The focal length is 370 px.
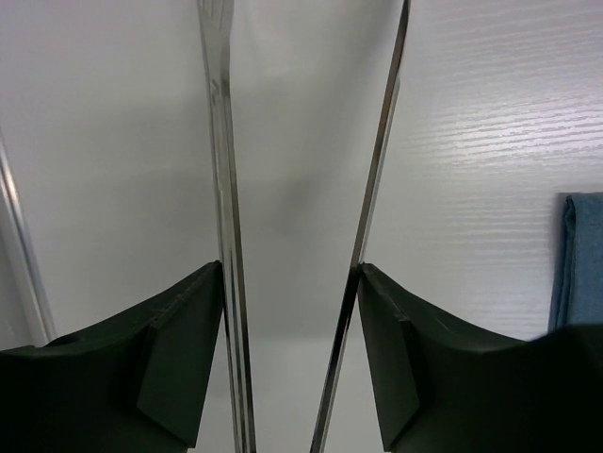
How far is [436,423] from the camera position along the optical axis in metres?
0.07

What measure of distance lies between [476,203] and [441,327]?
0.401 ft

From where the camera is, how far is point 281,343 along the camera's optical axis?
22.2 cm

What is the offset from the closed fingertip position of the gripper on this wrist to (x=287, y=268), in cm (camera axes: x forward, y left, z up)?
(6.1, 0.3, -0.5)

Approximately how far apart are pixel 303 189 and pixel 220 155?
0.05m

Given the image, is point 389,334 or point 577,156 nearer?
point 389,334

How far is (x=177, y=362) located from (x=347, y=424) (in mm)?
167

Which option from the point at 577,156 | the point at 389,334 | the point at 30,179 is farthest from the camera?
the point at 30,179

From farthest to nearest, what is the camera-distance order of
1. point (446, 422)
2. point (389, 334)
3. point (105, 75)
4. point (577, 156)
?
point (105, 75), point (577, 156), point (389, 334), point (446, 422)

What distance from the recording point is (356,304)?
0.682 feet

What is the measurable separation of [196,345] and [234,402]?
0.15 metres

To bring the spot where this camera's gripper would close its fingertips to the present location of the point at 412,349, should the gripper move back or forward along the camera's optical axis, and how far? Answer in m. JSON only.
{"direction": "back", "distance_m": 0.076}

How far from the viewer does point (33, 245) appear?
237 mm

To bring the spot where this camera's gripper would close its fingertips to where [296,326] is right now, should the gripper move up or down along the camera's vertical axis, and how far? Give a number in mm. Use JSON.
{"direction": "down", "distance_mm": 40}

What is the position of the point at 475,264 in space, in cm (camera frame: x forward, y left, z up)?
(19.2, -8.9, -2.0)

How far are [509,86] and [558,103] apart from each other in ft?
0.08

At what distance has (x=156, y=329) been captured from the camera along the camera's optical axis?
8.3cm

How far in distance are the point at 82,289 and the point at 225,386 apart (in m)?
0.11

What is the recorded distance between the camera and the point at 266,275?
213 millimetres

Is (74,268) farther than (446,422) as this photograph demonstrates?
Yes

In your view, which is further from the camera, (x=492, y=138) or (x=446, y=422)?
(x=492, y=138)

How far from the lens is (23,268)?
24.3 centimetres

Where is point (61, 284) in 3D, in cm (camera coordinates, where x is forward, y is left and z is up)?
(24.0, 16.0, -3.8)

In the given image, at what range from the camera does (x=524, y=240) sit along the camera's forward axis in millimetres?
185

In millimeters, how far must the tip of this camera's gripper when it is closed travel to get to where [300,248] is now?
58

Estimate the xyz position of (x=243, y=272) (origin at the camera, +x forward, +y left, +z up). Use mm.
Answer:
(215, 36, -26)

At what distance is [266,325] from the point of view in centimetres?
22.1
